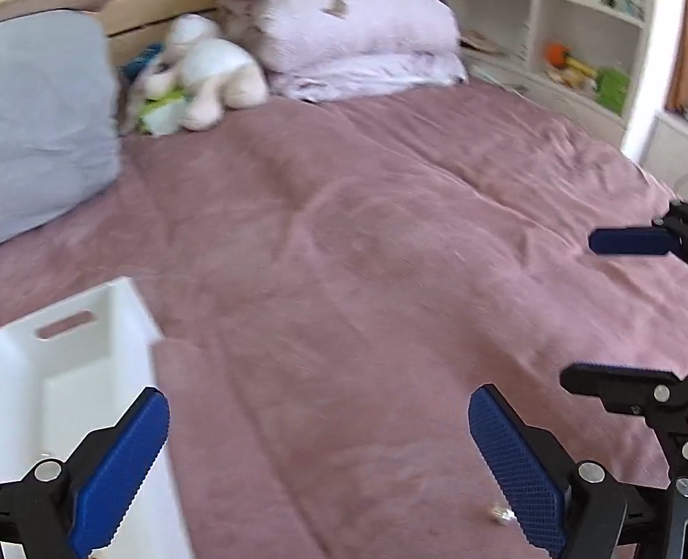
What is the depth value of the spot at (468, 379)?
Approximately 34.4 cm.
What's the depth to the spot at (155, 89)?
It's 79.6 cm away.
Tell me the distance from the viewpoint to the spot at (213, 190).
The depth is 57.7 cm.
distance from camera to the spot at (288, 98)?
88.1 cm from the camera.
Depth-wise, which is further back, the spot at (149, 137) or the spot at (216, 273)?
Probably the spot at (149, 137).
